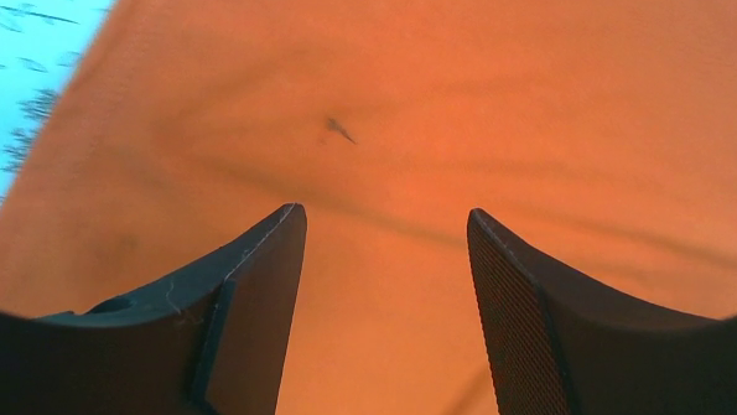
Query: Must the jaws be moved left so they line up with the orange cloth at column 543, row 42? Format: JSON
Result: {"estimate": false}
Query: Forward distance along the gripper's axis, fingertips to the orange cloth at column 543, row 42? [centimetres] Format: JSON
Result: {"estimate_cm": 10.7}
